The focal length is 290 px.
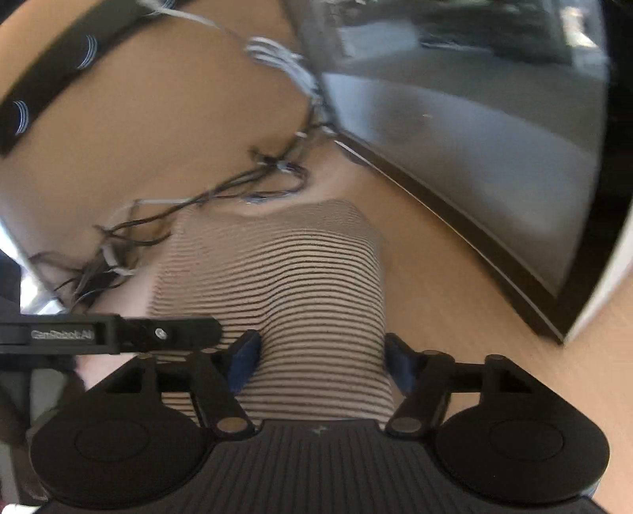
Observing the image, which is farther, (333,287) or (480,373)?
(333,287)

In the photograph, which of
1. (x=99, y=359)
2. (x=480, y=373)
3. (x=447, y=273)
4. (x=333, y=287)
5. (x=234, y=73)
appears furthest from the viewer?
(x=234, y=73)

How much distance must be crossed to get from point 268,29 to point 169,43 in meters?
0.141

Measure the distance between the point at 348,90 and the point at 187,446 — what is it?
0.356 meters

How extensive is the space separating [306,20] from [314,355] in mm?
361

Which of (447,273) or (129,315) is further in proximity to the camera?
(129,315)

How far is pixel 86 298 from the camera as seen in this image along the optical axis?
0.380m

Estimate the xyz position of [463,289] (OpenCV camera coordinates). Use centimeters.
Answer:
(10.1, 1.5, 20.2)

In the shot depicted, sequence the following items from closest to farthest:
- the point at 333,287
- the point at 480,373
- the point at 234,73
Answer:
the point at 480,373 → the point at 333,287 → the point at 234,73

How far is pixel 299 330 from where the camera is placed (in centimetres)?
13.0

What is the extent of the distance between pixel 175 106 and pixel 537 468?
1.595 ft

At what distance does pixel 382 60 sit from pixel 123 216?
0.399 meters

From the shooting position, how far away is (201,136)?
0.397m

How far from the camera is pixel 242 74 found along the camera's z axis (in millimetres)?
361

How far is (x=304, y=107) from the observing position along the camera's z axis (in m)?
0.421

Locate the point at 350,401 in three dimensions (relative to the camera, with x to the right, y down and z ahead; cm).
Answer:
(1.1, 5.3, 11.2)

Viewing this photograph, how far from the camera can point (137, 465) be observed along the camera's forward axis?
38 millimetres

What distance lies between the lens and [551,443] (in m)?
0.040

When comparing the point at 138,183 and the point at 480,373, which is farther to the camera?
the point at 138,183

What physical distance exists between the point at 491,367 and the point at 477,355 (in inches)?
3.93

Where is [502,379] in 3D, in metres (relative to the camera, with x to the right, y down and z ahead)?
(0.053, 0.033, 0.074)

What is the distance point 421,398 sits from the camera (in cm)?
6.7

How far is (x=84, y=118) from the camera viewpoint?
301mm
